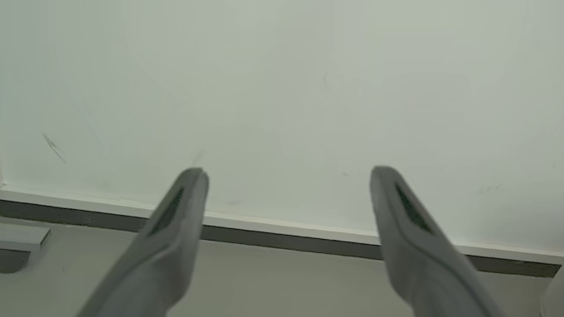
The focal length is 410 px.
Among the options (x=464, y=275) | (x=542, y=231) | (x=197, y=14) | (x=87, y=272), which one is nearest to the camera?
(x=464, y=275)

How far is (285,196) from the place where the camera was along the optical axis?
79.2cm

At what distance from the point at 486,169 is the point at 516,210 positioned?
130mm

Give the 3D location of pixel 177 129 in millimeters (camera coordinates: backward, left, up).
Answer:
(-718, 184, 52)

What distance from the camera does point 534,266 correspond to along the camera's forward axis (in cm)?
88.3

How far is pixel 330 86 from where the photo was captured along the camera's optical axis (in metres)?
0.68

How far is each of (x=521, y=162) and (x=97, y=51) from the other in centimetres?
78.3

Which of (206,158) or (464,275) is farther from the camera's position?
(206,158)

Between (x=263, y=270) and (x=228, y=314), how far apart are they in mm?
124

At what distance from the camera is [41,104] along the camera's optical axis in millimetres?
691

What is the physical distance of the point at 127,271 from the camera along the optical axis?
0.08 meters

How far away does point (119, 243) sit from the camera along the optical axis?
79.0cm

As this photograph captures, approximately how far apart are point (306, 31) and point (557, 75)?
1.432 feet

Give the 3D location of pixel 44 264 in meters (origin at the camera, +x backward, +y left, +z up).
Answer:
(-0.718, 0.425, -0.190)

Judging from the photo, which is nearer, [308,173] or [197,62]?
[197,62]

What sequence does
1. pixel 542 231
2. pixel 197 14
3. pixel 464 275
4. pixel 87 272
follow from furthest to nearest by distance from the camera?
1. pixel 542 231
2. pixel 87 272
3. pixel 197 14
4. pixel 464 275

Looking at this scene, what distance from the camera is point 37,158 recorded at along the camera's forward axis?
0.74m

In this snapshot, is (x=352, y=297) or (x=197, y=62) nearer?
(x=197, y=62)

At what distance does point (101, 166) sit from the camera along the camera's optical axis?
2.470 feet

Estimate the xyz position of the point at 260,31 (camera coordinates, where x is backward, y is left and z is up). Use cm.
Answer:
(-63.6, 3.4, 20.2)

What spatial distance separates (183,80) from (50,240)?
413 millimetres

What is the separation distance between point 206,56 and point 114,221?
0.39m

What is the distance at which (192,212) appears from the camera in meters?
0.09
